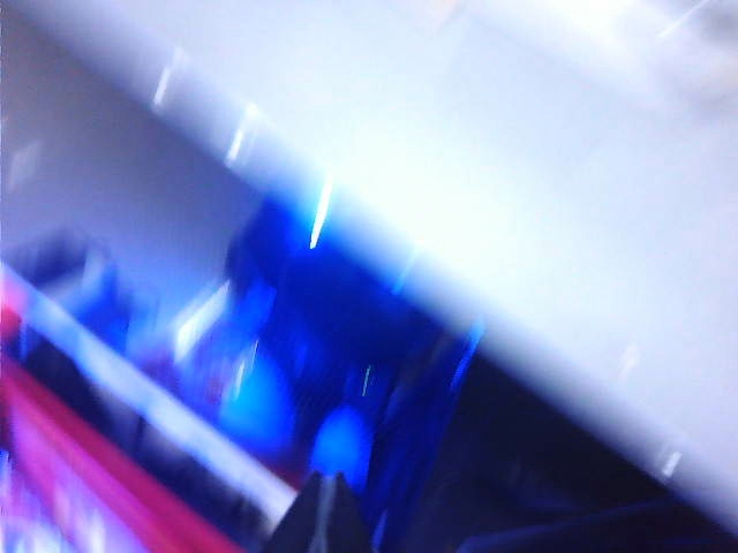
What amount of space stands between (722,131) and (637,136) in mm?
30

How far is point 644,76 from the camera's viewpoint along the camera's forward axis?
0.457 feet

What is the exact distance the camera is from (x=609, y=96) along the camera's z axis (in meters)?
0.132

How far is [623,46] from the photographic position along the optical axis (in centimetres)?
14.2

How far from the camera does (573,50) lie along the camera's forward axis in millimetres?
135

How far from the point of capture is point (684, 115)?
0.138 meters

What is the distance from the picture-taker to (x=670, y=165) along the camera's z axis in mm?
129

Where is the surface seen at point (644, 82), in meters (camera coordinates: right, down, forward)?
(0.070, -0.051, 0.138)

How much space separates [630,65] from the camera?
0.140m

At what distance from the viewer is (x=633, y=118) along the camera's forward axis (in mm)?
132

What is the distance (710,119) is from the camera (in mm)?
141

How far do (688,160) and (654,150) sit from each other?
0.033 feet

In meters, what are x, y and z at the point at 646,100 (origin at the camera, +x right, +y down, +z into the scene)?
(0.070, -0.045, 0.136)

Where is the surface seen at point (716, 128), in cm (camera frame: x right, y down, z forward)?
(9.1, -3.9, 14.0)
